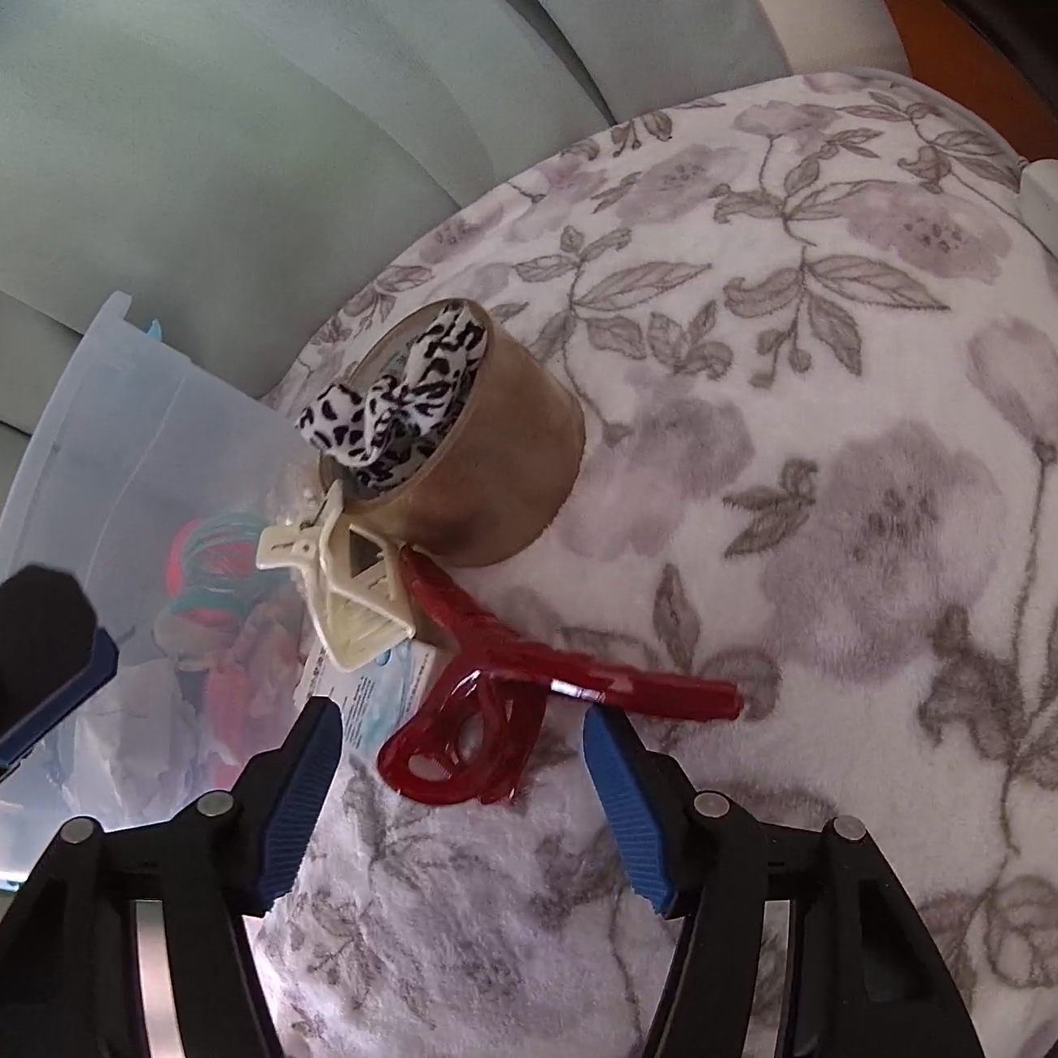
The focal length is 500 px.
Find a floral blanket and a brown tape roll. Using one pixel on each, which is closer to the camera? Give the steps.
Floral blanket: at (794, 299), depth ~ 11.8 cm
Brown tape roll: at (504, 468), depth ~ 14.7 cm
Comparison: 11.8 < 14.7
Closer: floral blanket
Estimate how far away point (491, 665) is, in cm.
12.2
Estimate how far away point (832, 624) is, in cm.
9.6
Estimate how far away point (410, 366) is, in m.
0.122
